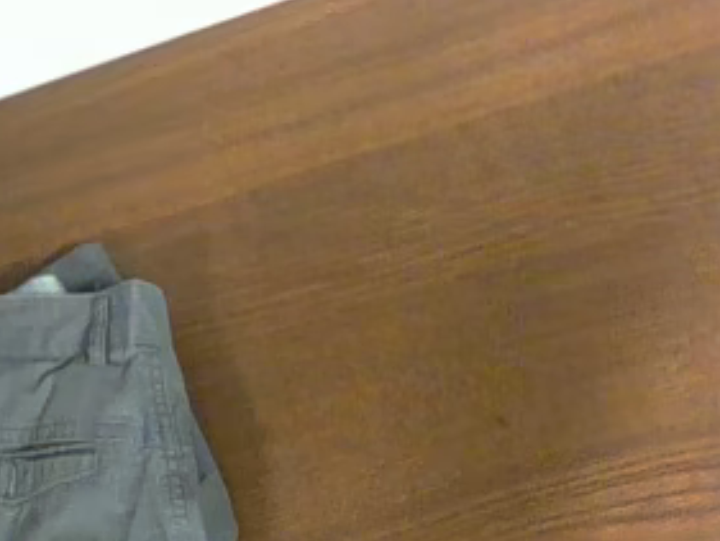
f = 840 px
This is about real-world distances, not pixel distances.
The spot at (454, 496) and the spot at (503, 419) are five centimetres apart.
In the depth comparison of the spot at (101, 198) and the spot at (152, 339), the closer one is the spot at (152, 339).
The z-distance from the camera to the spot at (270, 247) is fifty-five centimetres.
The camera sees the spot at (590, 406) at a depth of forty-nine centimetres.
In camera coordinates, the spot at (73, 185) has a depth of fifty-eight centimetres.
